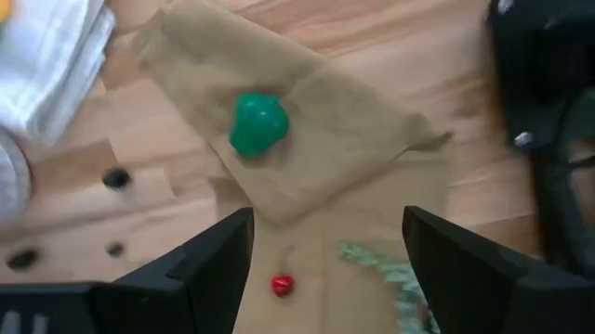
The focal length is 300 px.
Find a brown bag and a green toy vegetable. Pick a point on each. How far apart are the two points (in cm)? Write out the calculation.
Brown bag: pixel (356, 166), depth: about 27.6 cm
Green toy vegetable: pixel (261, 126), depth: about 24.9 cm
Offset across the image: about 8.9 cm
Depth offset = 27.6 - 24.9 = 2.7 cm
Straight-line distance = sqrt(offset across the image^2 + depth offset^2) = sqrt(8.9^2 + 2.7^2) = 9.3 cm
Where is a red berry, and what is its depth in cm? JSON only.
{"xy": [282, 284], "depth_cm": 31.5}
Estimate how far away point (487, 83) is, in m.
0.259
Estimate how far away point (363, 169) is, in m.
0.277
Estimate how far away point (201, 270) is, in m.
0.065
